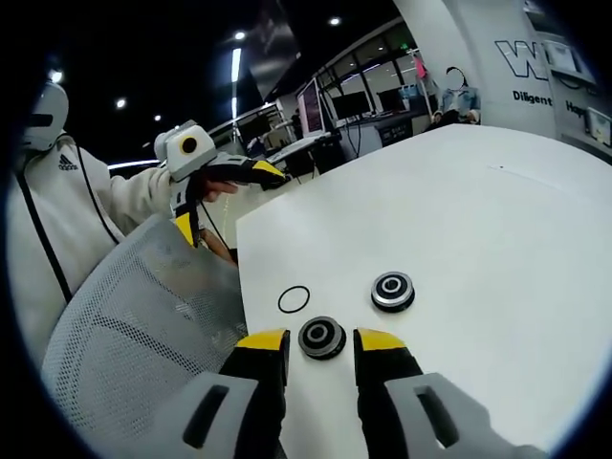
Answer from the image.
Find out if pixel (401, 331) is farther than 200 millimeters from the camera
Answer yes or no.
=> no
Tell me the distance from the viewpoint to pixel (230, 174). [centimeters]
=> about 26 centimeters
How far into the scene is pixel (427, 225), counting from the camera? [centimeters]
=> about 26 centimeters
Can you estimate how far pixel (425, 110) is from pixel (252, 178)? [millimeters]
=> about 2626 millimeters
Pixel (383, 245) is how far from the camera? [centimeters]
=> about 26 centimeters
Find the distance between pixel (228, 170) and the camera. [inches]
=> about 10 inches
